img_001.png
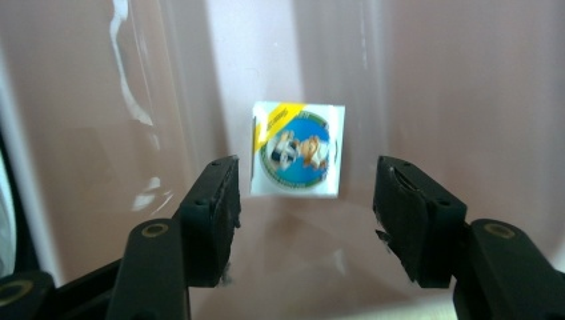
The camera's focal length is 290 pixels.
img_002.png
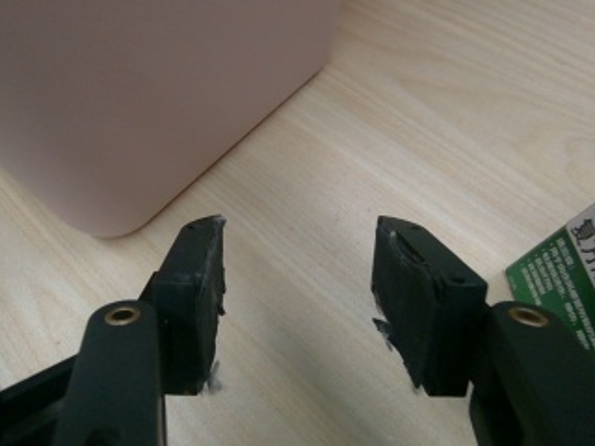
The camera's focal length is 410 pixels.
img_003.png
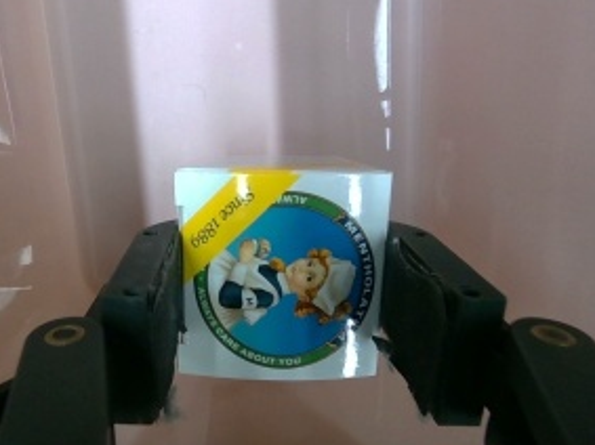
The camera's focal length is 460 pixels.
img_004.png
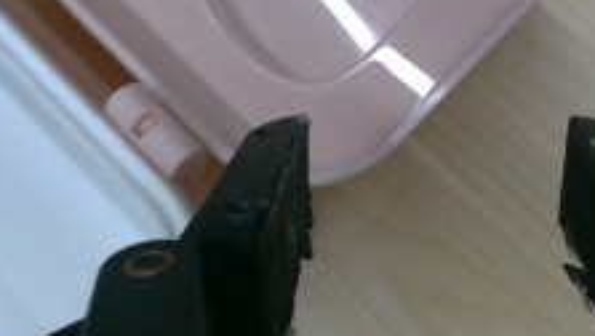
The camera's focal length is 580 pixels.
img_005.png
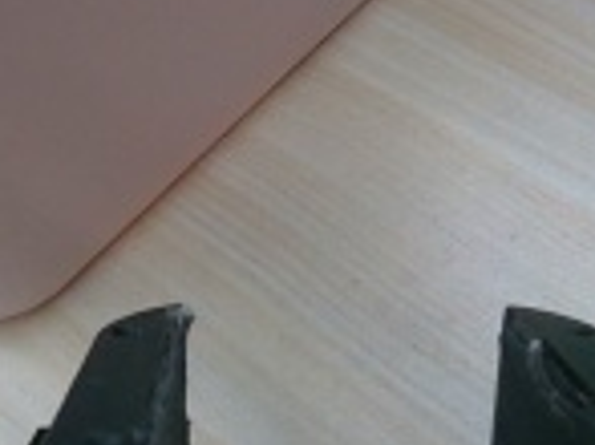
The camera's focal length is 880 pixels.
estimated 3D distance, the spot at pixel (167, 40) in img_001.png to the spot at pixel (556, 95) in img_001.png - 27.9 cm
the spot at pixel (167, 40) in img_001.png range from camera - 19.3 cm
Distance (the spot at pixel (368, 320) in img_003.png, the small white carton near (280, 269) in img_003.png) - 2.1 cm
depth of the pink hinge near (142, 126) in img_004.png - 11.9 cm
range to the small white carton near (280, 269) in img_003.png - 9.2 cm
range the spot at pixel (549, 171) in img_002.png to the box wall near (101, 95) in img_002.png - 16.8 cm
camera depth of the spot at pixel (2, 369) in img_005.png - 16.6 cm
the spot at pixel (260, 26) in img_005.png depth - 17.8 cm
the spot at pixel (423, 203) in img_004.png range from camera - 23.1 cm
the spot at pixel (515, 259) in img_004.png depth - 22.3 cm
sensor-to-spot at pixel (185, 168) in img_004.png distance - 11.3 cm
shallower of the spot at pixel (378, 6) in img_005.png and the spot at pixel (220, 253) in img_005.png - the spot at pixel (220, 253) in img_005.png
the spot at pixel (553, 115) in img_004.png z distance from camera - 22.2 cm
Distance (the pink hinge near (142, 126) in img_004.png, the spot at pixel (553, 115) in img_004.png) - 16.8 cm
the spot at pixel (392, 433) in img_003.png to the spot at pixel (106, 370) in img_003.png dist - 19.8 cm
